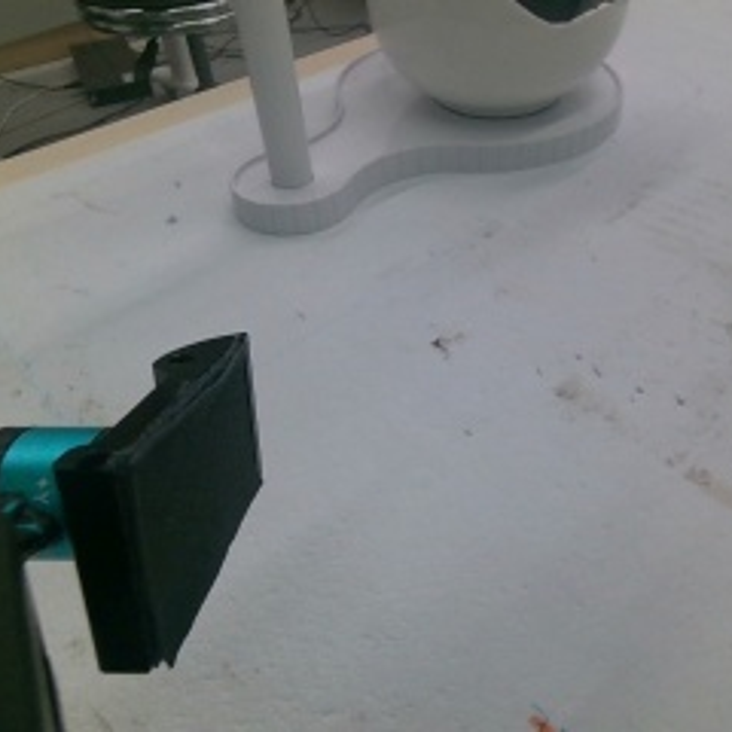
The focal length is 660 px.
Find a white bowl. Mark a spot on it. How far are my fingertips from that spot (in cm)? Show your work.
Where the fingertips would meet: at (499, 410), depth ≈ 11.4 cm
White bowl: at (492, 59), depth ≈ 31.5 cm
Ahead = object depth - fingertip depth = 31.5 - 11.4 = 20.1 cm
Right of the fingertips ≈ 1.4 cm
Down from the fingertips ≈ -15.4 cm
Total distance = √(ahead² + right² + down²) = √(20.1² + 1.4² + (-15.4)²) = 25.4 cm
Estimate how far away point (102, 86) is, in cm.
192.4
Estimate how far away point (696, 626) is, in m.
0.175
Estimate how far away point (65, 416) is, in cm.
22.9
